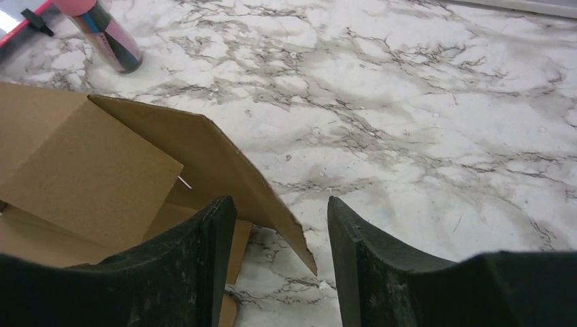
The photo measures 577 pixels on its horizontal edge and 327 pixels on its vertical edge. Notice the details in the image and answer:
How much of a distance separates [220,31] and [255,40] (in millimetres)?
59

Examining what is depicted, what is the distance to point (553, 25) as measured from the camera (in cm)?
35.5

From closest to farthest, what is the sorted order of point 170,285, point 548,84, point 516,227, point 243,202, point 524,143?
point 170,285, point 243,202, point 516,227, point 524,143, point 548,84

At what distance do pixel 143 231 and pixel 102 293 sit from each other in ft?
0.361

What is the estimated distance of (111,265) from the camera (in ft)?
0.214

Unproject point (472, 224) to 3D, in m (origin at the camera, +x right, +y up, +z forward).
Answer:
(0.168, -0.054, 0.270)

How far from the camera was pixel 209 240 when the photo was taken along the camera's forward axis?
106 millimetres

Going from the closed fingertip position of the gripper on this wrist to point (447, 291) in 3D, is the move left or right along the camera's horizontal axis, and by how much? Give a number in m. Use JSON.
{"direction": "right", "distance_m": 0.028}

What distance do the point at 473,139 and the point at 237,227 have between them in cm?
25.6

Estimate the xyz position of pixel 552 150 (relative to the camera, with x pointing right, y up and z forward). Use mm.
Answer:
(260, 15, 289)

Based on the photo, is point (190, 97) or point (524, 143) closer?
point (524, 143)

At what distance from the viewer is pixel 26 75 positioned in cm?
43.8

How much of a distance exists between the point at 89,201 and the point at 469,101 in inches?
14.13

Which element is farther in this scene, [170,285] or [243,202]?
[243,202]

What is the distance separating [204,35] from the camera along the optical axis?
16.75 inches

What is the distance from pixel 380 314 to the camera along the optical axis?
0.064 m

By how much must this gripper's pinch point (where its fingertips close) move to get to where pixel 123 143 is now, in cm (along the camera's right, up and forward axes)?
(-8.0, 3.0, 0.0)

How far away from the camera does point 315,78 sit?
1.199 ft

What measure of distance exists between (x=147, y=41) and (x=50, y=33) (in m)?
0.177

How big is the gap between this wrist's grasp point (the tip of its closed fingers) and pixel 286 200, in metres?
0.154

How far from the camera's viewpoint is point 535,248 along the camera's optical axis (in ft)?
0.834

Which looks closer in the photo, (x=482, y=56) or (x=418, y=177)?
(x=418, y=177)

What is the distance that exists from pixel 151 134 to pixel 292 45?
29.3 cm

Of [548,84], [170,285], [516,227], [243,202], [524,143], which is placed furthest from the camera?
[548,84]

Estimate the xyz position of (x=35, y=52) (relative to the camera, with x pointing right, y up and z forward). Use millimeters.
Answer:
(-400, 177, 458)

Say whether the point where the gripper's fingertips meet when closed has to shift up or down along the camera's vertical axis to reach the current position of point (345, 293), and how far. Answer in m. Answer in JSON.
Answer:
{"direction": "down", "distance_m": 0.026}

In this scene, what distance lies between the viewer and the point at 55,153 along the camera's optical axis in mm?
130
